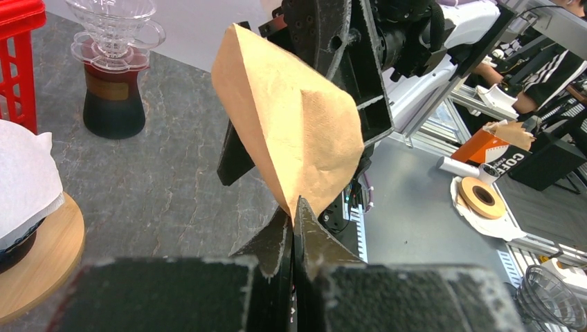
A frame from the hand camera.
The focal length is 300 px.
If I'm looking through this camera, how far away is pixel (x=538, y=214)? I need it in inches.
94.0 inches from the camera.
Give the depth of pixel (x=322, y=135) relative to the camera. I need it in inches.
Approximately 5.1 inches.
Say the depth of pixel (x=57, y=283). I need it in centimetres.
I'd say 21.2 centimetres.
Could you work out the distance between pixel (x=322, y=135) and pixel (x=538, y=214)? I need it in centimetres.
Close to 300.1 centimetres.
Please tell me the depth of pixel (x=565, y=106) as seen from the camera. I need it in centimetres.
Depth: 283.1 centimetres.
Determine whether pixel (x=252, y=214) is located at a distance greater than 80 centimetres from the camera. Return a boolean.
false
